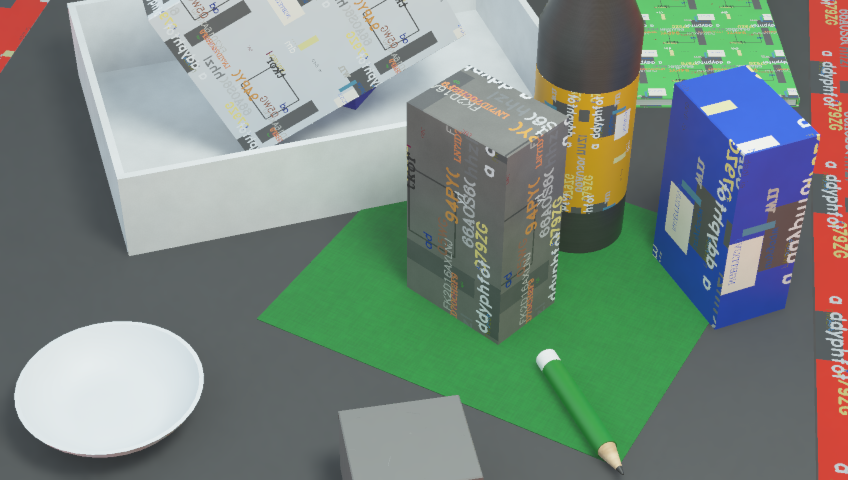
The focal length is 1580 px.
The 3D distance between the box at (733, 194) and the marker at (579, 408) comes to 181 millimetres.
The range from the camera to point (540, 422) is 1091 millimetres.
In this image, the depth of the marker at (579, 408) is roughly 1081 millimetres.
